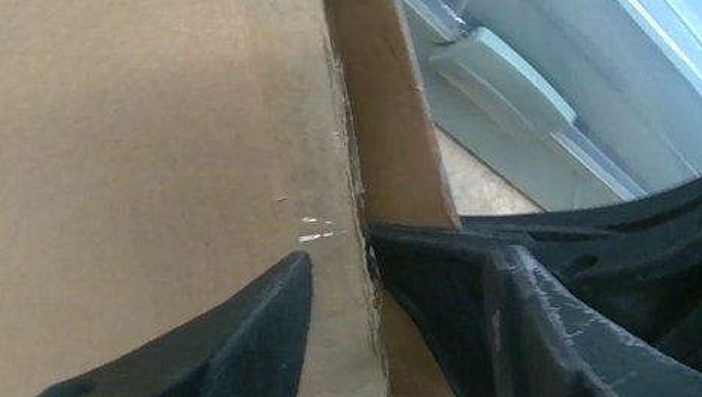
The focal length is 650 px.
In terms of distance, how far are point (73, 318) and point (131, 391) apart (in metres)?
0.10

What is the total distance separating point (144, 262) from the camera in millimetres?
164

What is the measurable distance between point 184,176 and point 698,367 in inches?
4.77

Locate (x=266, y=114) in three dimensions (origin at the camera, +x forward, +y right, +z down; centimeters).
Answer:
(16.2, -2.0, -2.1)

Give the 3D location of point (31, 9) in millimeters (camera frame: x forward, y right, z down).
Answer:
(153, -70, -42)

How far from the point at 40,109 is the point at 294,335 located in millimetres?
81

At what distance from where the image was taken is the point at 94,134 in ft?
0.52

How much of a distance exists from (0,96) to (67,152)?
18 millimetres

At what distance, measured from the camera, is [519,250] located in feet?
0.44

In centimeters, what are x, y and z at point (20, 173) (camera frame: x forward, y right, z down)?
(15.7, -7.3, -0.6)

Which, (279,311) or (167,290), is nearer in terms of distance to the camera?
(279,311)

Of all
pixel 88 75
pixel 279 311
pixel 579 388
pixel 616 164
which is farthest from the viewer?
pixel 616 164

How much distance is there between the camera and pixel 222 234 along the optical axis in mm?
165

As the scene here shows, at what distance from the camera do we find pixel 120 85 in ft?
0.51

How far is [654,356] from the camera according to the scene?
0.08 metres

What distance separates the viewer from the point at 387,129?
0.596 ft

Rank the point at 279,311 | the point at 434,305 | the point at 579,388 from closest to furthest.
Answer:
1. the point at 579,388
2. the point at 279,311
3. the point at 434,305

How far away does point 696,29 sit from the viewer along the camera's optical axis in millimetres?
349

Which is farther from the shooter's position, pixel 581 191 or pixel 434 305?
pixel 581 191

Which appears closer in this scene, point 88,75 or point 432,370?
point 88,75

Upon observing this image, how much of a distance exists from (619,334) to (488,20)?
311 millimetres

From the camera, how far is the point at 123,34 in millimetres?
154

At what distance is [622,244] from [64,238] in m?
0.13
